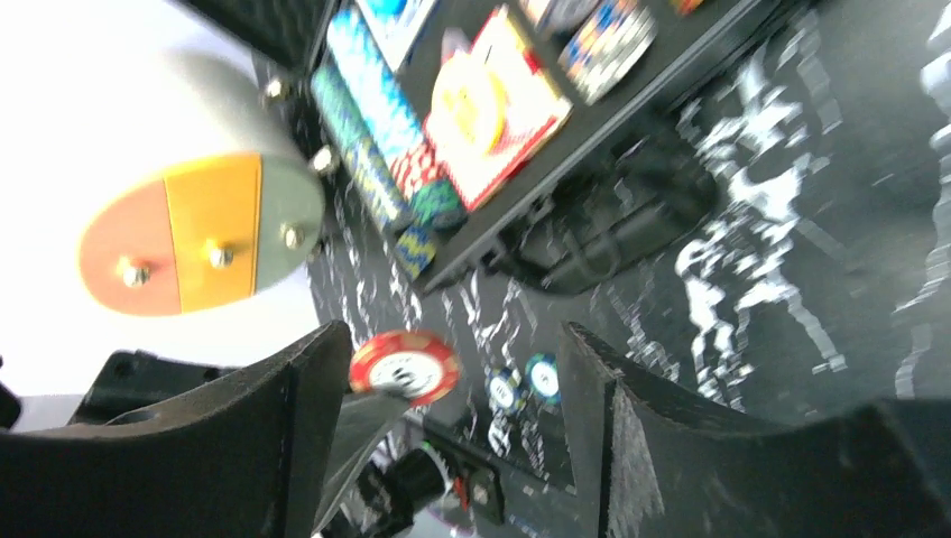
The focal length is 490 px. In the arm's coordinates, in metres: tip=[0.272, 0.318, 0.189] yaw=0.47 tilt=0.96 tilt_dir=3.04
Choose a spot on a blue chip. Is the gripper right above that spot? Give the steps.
Blue chip: at (543, 369)
Where the gripper would land: (710, 222)
Gap right in the image ≈ -0.103 m
Gap up in the image ≈ -0.144 m
Image right, in the arm's axes = (cos(yaw), sin(yaw)) = (cos(0.47), sin(0.47)) = (0.892, 0.453)
Image up, in the arm's axes = (-sin(yaw), cos(yaw)) = (-0.453, 0.892)
Move = gap right * image right + gap up * image up = -0.103 * (0.892, 0.453) + (-0.144) * (-0.453, 0.892) = (-0.027, -0.175) m
New position = tip + move = (0.272, 0.318) + (-0.027, -0.175) = (0.245, 0.143) m
Length of the move = sqrt((-0.027)^2 + (-0.175)^2) = 0.177 m
Lined up (within 0.02 m)? 0.177 >= 0.02, so no
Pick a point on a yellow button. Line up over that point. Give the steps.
Yellow button: at (212, 185)
Where the gripper would land: (710, 222)
Gap right in the image ≈ -0.369 m
Gap up in the image ≈ -0.024 m, ignoring height (the point only appears above the landing spot because of the viewpoint)
Image right, in the arm's axes = (cos(yaw), sin(yaw)) = (cos(0.47), sin(0.47)) = (0.892, 0.453)
Image up, in the arm's axes = (-sin(yaw), cos(yaw)) = (-0.453, 0.892)
Move = gap right * image right + gap up * image up = -0.369 * (0.892, 0.453) + (-0.024) * (-0.453, 0.892) = (-0.318, -0.189) m
New position = tip + move = (0.272, 0.318) + (-0.318, -0.189) = (-0.046, 0.129) m
Length of the move = sqrt((-0.318)^2 + (-0.189)^2) = 0.370 m
Lined up before the move (within 0.02 m)? 0.370 >= 0.02, so no
